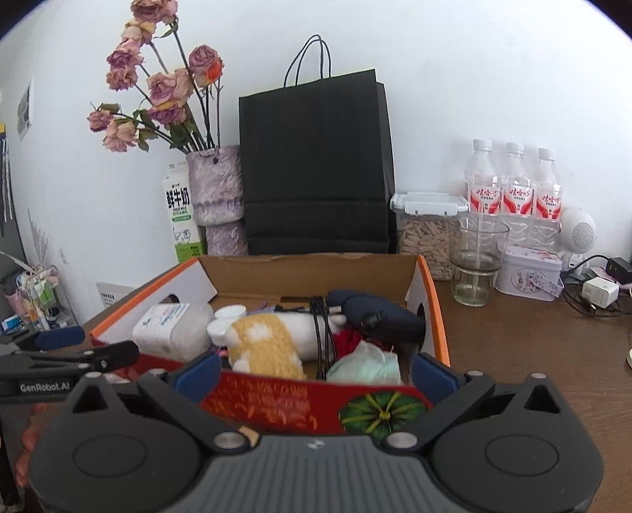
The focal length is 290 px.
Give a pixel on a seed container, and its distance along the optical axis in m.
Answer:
(425, 233), 0.418 m

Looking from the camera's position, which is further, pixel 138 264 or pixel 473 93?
pixel 138 264

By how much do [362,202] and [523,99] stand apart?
37.3cm

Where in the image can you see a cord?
[320, 329]

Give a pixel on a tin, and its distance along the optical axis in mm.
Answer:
[527,272], 353 mm

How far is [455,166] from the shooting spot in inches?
17.91

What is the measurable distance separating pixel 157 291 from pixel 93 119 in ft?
1.558

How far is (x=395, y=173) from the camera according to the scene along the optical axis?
50.1cm

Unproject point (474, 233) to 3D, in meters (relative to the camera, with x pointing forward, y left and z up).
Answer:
(0.331, -0.199, 0.065)

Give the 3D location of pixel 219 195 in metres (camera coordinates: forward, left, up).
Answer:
(0.511, 0.184, 0.168)

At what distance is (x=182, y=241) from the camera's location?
0.616 meters

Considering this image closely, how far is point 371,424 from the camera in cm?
18.5

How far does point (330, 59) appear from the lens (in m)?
0.438

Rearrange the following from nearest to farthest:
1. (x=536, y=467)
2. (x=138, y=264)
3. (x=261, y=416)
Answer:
1. (x=536, y=467)
2. (x=261, y=416)
3. (x=138, y=264)

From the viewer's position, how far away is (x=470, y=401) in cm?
6.9

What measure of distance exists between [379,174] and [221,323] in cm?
29.2

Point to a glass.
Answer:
[476, 260]

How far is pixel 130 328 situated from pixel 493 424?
0.351 metres

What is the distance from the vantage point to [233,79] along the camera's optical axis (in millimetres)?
510

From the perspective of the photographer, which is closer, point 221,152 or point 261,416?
point 261,416

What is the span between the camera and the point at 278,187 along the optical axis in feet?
1.562
